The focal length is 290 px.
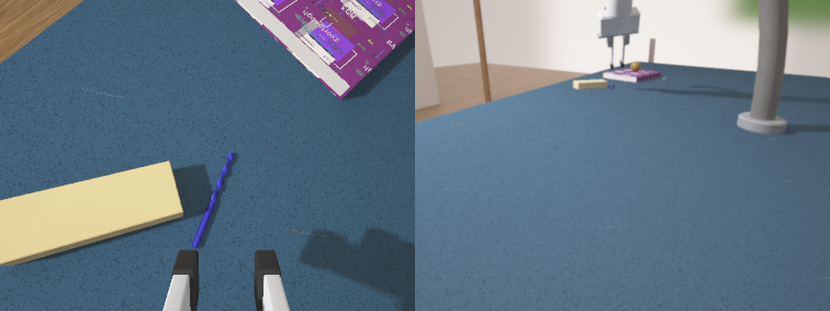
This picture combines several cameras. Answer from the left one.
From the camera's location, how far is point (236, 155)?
0.213 metres

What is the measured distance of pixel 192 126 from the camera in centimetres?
21.7

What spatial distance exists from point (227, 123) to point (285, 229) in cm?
8.8

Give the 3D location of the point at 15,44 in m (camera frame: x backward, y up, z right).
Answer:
(-0.929, 0.331, -0.568)

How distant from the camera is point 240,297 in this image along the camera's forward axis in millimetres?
180

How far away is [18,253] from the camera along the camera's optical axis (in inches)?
6.28

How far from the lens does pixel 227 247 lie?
18.9cm

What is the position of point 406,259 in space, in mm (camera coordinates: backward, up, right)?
(-199, -75, 144)

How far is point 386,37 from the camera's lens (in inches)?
9.68

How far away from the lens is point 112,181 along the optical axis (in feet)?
0.581

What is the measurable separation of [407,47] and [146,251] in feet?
0.979

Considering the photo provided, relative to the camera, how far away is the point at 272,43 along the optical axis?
253mm

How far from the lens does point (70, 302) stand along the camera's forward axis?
171mm

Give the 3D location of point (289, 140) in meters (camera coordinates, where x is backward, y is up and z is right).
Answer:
(-0.222, 0.012, 0.064)

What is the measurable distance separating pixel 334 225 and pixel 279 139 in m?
0.075
